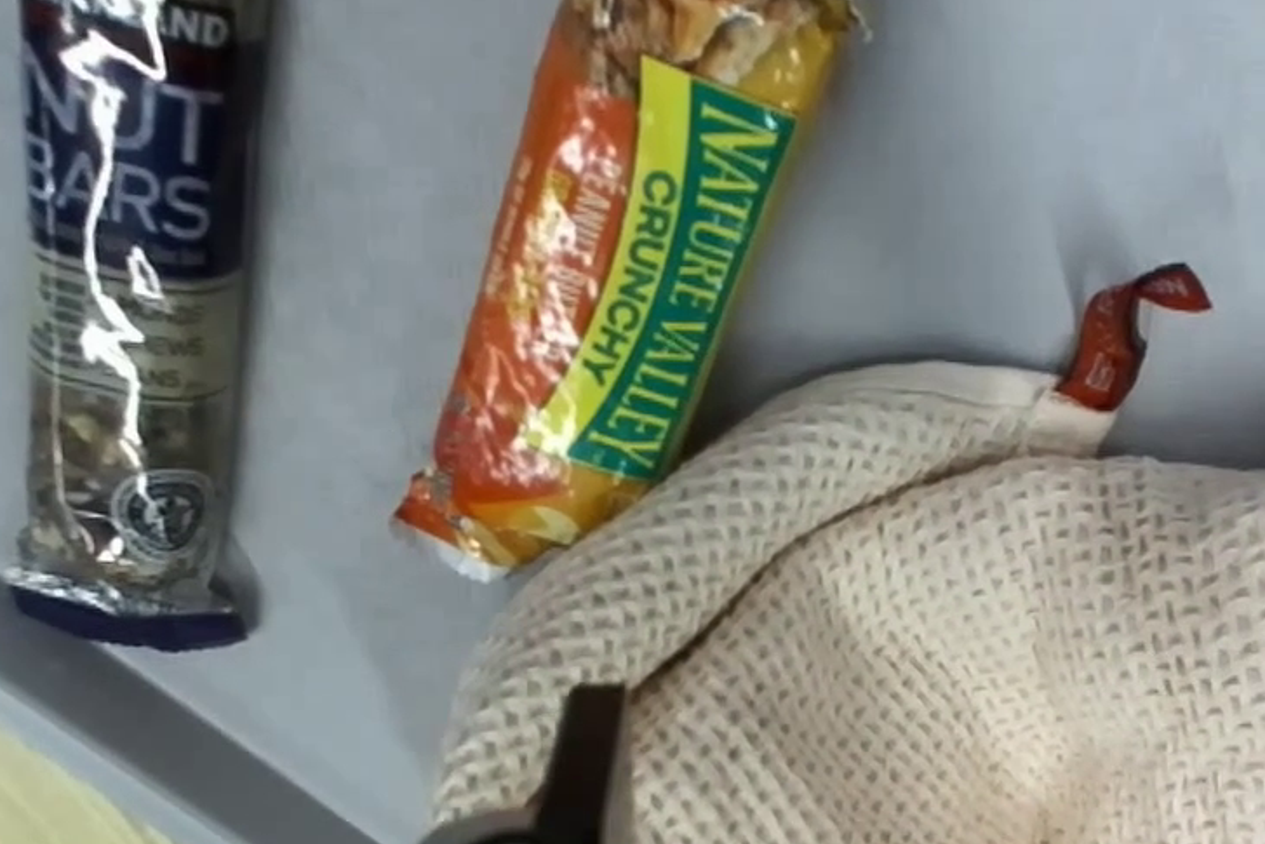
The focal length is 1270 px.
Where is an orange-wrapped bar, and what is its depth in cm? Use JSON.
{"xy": [637, 267], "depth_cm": 20.3}
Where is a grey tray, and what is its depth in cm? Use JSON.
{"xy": [968, 164], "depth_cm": 21.6}
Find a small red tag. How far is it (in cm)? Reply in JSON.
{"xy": [1119, 336], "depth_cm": 22.4}
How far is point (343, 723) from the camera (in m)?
0.282
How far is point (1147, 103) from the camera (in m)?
0.210
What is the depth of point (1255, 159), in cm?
21.4
